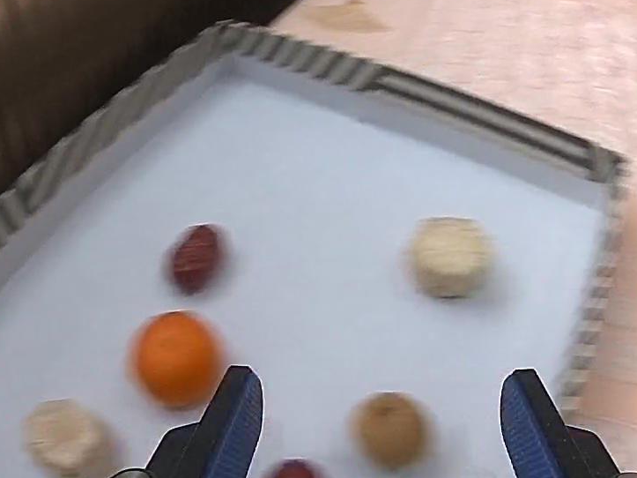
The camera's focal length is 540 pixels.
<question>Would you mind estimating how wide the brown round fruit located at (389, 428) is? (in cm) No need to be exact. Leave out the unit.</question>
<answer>2</answer>
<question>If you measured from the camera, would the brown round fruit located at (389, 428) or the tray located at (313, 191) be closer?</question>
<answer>brown round fruit</answer>
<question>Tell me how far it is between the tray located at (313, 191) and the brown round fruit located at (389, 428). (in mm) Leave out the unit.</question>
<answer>123</answer>
